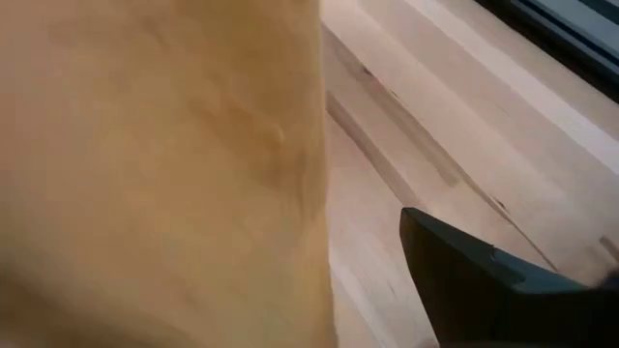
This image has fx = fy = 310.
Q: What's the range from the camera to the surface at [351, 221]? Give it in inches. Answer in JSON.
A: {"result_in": 10.0}
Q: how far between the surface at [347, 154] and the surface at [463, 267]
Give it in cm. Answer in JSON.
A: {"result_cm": 21.0}
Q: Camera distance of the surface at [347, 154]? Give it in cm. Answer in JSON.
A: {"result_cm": 27.7}
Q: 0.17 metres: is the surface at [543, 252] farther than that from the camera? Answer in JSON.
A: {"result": true}
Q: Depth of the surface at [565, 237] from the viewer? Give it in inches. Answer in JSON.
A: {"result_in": 8.9}
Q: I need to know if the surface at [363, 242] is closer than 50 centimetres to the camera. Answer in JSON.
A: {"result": true}
